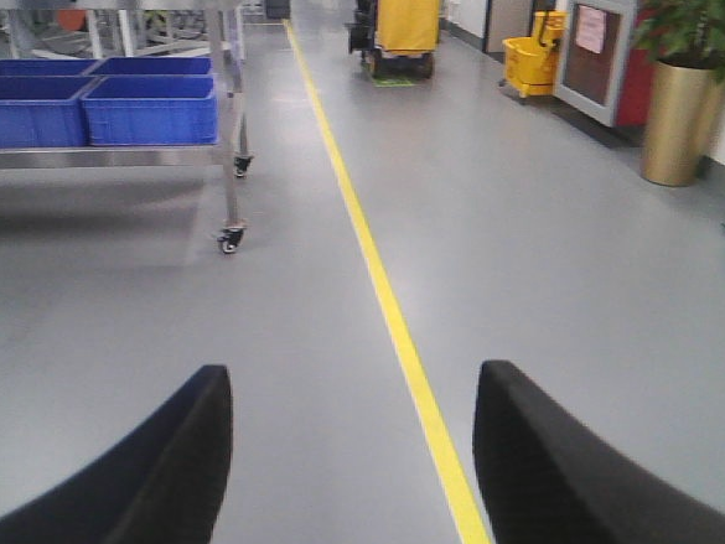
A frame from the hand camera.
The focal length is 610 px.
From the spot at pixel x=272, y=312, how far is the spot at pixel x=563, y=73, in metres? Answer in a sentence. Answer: It comes to 2.72 m.
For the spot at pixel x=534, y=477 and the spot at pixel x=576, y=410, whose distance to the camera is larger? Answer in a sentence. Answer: The spot at pixel x=576, y=410 lies farther out.
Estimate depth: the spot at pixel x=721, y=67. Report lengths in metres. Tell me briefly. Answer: 2.59 m from the camera.
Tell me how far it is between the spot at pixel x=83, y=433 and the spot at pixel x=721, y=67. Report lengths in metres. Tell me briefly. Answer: Somewhere around 2.75 m.
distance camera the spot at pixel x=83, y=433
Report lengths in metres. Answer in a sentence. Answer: It's roughly 1.45 m from the lens.
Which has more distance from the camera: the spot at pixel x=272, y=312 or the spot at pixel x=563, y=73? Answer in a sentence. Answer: The spot at pixel x=563, y=73 is farther.
